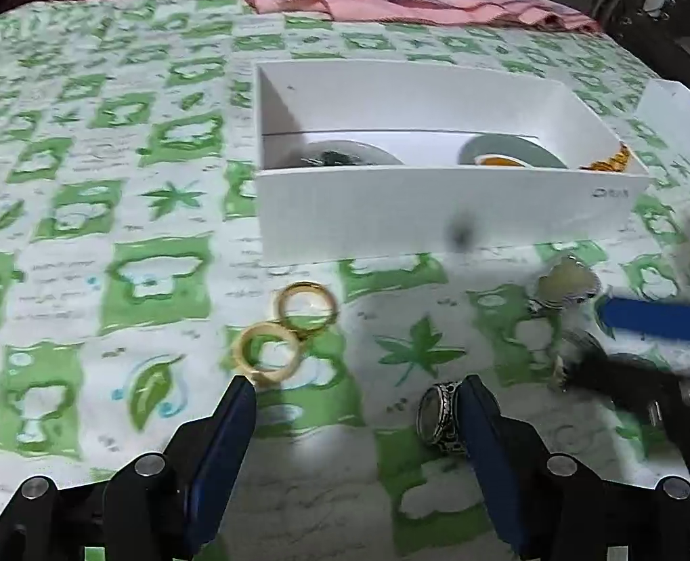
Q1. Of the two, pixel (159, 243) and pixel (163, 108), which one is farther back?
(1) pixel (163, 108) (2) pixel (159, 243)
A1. (1) pixel (163, 108)

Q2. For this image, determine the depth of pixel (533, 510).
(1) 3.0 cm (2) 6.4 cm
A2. (2) 6.4 cm

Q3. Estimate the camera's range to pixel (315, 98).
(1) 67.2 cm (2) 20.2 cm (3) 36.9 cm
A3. (2) 20.2 cm

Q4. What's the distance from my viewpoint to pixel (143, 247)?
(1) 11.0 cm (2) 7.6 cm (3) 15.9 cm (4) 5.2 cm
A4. (3) 15.9 cm

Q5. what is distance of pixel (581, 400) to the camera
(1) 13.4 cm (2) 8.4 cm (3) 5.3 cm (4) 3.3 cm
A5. (1) 13.4 cm

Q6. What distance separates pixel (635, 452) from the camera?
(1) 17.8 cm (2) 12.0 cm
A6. (2) 12.0 cm

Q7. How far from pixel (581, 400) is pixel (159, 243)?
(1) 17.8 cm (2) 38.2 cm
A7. (1) 17.8 cm

